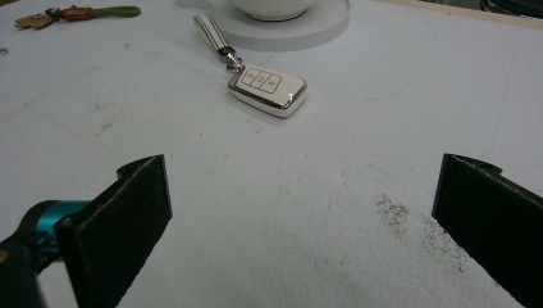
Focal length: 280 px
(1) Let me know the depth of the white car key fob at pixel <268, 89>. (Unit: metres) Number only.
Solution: 0.221
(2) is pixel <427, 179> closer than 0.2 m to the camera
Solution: yes
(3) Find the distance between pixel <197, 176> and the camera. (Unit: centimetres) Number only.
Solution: 18.7
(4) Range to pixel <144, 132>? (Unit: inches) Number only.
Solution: 8.6
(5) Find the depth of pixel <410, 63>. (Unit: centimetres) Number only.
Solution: 26.0
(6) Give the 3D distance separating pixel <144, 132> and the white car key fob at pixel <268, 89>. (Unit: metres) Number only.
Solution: 0.104
